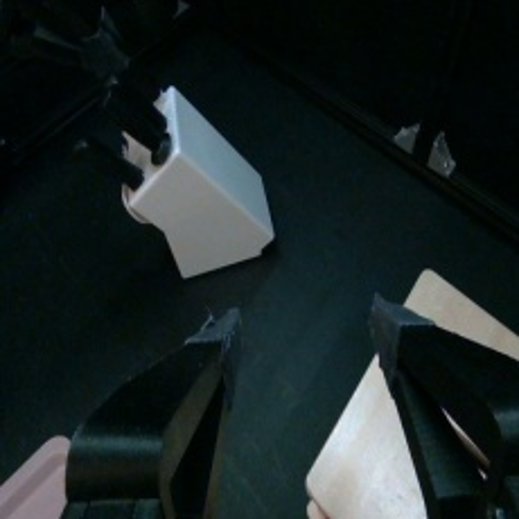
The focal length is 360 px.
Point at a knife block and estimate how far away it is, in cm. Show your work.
Pixel: (210, 208)
Edges: (157, 225), (234, 152)
Size in pixels = √((234 - 157)² + (225 - 152)²) = 106 px
Real size ≈ 9.4 cm
Depth = focal length · real size / size in pixels = 360 · 9.4 / 106 = 31.9 cm
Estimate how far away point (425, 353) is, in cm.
10.1
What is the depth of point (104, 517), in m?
0.07
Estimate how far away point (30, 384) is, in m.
0.32
